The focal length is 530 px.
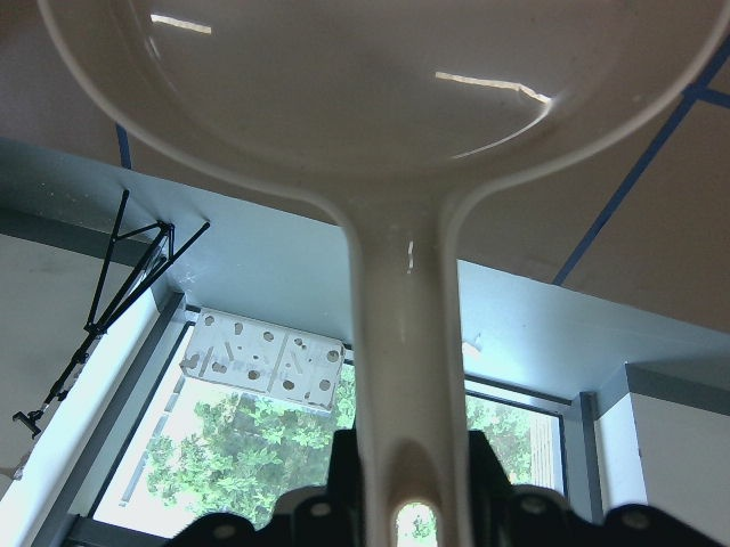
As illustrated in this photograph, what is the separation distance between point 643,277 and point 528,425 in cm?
180.9

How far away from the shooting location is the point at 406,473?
136 millimetres

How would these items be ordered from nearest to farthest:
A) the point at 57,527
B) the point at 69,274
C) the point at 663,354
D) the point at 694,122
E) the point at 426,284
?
1. the point at 426,284
2. the point at 694,122
3. the point at 57,527
4. the point at 69,274
5. the point at 663,354

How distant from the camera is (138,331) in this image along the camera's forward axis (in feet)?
6.050

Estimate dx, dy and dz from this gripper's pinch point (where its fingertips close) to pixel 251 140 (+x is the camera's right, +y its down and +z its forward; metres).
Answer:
(-0.059, -0.111, 0.049)

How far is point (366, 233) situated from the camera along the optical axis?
15.3 cm

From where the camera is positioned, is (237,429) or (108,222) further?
(237,429)

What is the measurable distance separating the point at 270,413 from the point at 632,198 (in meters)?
1.716

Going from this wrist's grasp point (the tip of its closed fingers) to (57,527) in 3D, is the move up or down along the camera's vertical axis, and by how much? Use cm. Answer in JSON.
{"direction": "down", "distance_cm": 65.4}

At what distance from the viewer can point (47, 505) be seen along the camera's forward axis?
1.499 m

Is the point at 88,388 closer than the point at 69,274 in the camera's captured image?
Yes

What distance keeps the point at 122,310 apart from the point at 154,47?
1481mm

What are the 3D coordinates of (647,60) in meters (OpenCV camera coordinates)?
(0.091, -0.070, 0.172)

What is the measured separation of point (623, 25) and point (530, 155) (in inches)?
2.26

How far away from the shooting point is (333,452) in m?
0.144

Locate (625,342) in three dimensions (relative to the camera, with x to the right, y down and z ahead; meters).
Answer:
(0.886, 0.230, 1.820)

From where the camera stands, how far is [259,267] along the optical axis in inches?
71.11

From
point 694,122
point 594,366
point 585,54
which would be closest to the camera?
point 585,54

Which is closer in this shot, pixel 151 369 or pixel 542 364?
pixel 151 369

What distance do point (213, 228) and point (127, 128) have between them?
1.599 meters

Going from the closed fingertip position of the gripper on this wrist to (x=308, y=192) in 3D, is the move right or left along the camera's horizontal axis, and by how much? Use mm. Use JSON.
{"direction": "left", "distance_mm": 31}

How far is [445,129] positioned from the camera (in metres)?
0.211

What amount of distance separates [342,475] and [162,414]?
199.3 centimetres

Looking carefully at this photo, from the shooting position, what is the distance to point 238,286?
6.274 feet

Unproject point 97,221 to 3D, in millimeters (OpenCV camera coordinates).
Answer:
(-910, -182, 1779)

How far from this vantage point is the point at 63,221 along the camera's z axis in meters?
1.811

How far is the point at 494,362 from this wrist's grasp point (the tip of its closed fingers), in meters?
1.986
